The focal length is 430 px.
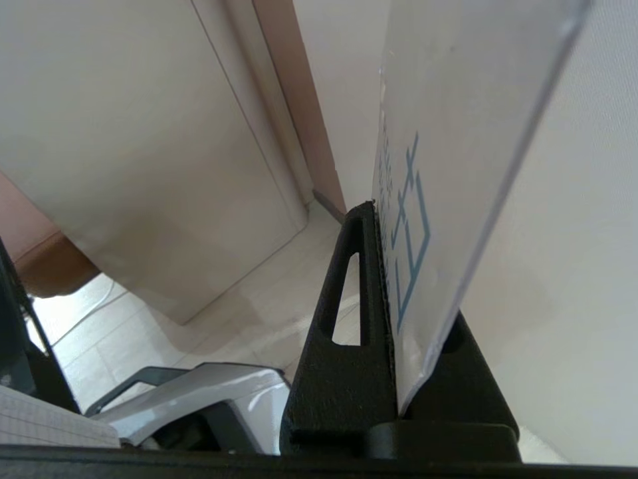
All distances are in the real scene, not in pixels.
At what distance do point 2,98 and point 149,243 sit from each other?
1.278 ft

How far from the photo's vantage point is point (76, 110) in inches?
24.65

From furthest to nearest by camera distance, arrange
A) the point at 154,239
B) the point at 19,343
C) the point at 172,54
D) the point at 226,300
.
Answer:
the point at 226,300, the point at 154,239, the point at 172,54, the point at 19,343

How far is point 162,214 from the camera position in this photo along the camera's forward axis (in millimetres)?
865

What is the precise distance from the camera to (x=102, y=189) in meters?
0.739

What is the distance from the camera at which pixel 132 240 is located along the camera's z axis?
2.826 ft

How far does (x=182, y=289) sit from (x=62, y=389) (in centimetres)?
60.9

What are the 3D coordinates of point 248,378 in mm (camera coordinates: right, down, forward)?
(-128, 250, 767)

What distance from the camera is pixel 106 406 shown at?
2.783 ft

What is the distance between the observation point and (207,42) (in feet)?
2.272

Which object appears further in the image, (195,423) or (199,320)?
(199,320)

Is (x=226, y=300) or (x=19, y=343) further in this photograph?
(x=226, y=300)

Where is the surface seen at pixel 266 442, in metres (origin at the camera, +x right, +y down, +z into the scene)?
(-0.092, 0.356, 0.747)

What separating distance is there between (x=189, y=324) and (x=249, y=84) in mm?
677

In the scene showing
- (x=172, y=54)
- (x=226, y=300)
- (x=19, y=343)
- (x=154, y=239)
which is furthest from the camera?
(x=226, y=300)

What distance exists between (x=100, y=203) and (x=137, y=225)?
0.322ft

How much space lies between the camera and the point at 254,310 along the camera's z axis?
115.1 cm

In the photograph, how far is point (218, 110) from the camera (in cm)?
78.7

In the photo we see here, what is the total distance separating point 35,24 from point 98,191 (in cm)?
27.4

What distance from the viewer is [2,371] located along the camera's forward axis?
1.473 feet

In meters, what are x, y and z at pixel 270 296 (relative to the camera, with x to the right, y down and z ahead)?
(-0.131, 0.154, 1.160)

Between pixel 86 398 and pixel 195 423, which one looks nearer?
pixel 195 423

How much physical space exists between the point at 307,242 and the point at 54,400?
0.832m
